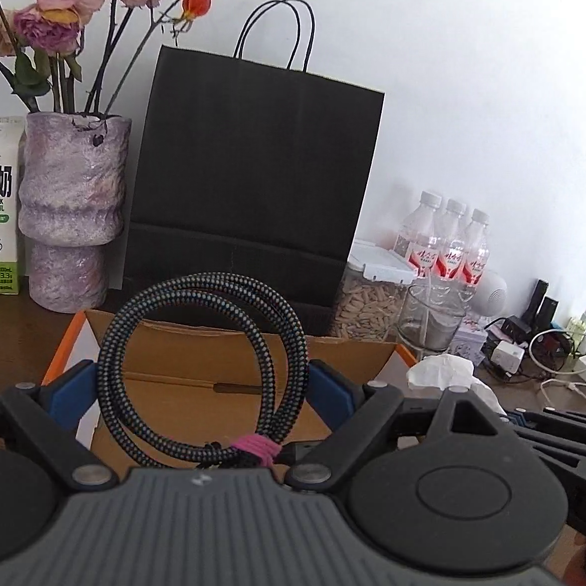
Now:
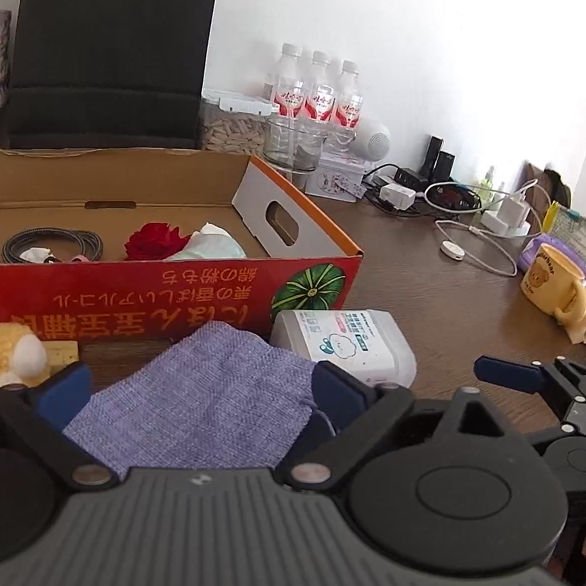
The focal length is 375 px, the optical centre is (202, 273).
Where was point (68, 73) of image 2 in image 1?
[200, 216]
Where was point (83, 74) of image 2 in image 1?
[218, 221]
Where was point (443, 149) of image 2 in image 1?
[547, 294]
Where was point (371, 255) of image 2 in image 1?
hidden
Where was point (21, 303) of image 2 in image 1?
out of view
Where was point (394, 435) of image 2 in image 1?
on the gripper
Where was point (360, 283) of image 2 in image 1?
hidden
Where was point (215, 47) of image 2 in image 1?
hidden
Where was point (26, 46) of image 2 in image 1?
[152, 174]
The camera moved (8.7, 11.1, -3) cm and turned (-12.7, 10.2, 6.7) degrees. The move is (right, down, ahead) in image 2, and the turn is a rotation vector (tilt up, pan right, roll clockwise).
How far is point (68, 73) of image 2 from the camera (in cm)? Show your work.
Match in image 1: (200, 216)
Lens distortion: too large to triangulate
Estimated depth ≈ 40.6 cm
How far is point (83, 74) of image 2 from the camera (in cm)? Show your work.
Match in image 1: (218, 221)
Lens distortion: too large to triangulate
Estimated depth ≈ 41.2 cm
